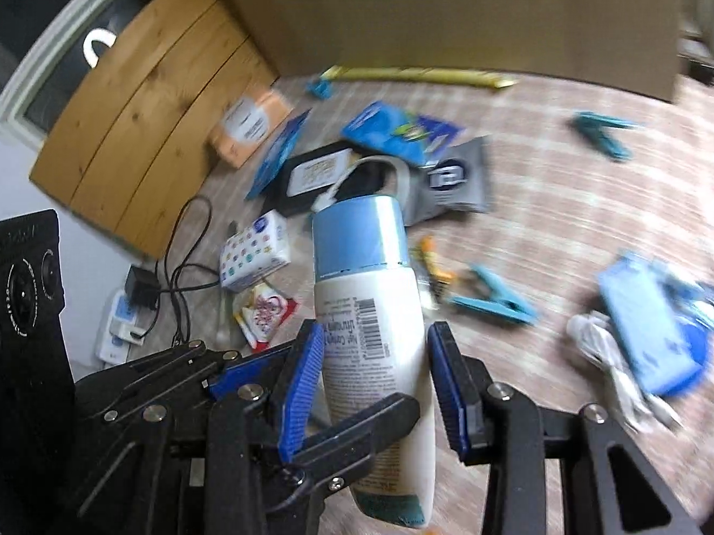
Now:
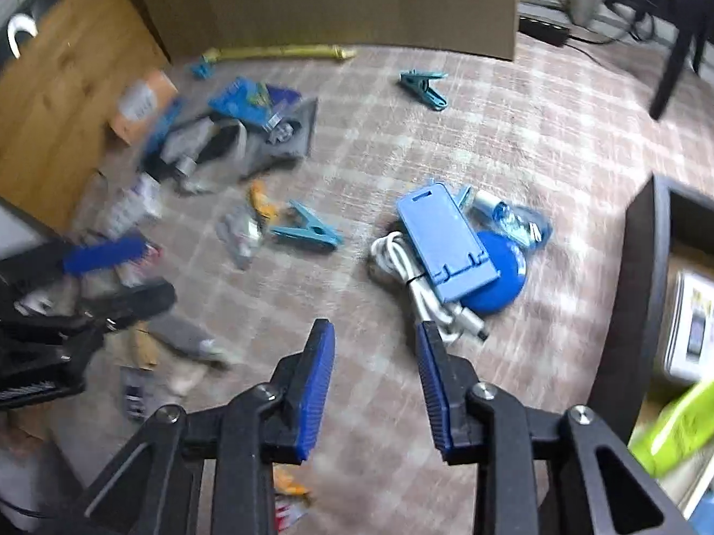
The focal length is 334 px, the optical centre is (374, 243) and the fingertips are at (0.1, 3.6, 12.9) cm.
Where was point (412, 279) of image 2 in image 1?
[612, 364]
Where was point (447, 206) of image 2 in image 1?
[647, 283]
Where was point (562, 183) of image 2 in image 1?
out of view
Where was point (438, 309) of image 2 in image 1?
[634, 398]
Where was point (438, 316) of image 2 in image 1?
[634, 405]
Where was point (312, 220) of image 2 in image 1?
[505, 293]
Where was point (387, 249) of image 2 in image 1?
[588, 331]
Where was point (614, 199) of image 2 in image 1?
out of view
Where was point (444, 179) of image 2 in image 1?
[634, 247]
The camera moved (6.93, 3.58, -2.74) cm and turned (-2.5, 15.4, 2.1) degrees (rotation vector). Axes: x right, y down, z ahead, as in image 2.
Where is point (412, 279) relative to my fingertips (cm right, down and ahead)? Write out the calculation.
Match in image 1: (612, 364)
Lens distortion: too large to triangulate
Estimated depth ≈ 19.7 cm
Right of the camera = (x - centre x) · depth / focal length = (412 - 374) · 19.7 / 334 = 2.2 cm
Down from the camera = (y - centre y) · depth / focal length = (279 - 243) · 19.7 / 334 = 2.1 cm
Offset = (right, down, depth) - fingertips = (2.2, 2.1, 19.7) - (0.1, 3.6, 12.9) = (2.1, -1.5, 6.8) cm
If I closed now, would that point be between the fingertips? no
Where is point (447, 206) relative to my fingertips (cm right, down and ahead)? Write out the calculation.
Match in image 1: (647, 283)
Lens distortion: too large to triangulate
Estimated depth ≈ 20.7 cm
Right of the camera = (x - centre x) · depth / focal length = (447 - 374) · 20.7 / 334 = 4.5 cm
Down from the camera = (y - centre y) · depth / focal length = (206 - 243) · 20.7 / 334 = -2.3 cm
Offset = (right, down, depth) - fingertips = (4.5, -2.3, 20.7) - (0.1, 3.6, 12.9) = (4.4, -5.9, 7.8) cm
If I closed now, would that point be between the fingertips? no
